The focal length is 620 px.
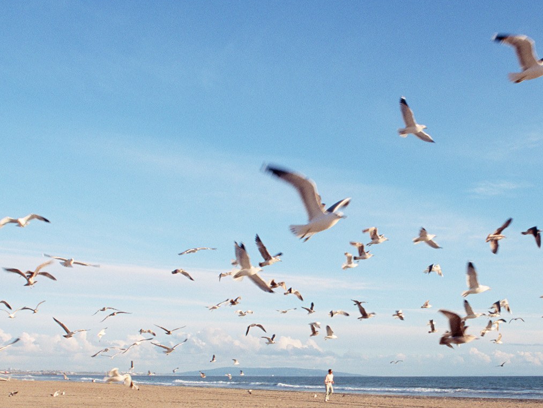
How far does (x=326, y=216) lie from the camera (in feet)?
32.4

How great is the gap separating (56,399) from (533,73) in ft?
80.4

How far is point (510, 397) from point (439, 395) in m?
4.76

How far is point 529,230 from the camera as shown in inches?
789

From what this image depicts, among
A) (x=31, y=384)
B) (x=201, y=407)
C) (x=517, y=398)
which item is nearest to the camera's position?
(x=201, y=407)

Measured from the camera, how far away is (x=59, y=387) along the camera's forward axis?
44462 mm

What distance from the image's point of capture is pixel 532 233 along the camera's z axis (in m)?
19.9

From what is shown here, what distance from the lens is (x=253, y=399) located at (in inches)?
1179

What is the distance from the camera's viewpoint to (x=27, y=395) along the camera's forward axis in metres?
30.3

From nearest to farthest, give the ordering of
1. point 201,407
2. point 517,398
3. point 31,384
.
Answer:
point 201,407 → point 517,398 → point 31,384

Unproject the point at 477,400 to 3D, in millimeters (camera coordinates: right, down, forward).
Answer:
(10450, 9998, 29728)

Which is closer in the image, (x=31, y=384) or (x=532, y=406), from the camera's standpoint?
(x=532, y=406)

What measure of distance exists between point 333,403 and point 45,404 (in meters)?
11.7

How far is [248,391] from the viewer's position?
138 ft

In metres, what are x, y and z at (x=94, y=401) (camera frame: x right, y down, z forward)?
(-7.47, 8.48, 26.80)

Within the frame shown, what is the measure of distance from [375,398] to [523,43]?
25.7 m

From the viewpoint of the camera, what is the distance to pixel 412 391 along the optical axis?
155ft

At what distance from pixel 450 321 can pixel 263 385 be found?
61.9 metres

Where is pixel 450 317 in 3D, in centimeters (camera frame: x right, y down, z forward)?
(339, 214, 1124)

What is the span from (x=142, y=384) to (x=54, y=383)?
766 centimetres

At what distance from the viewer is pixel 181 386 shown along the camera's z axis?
56337mm

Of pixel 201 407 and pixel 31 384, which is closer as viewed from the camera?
pixel 201 407
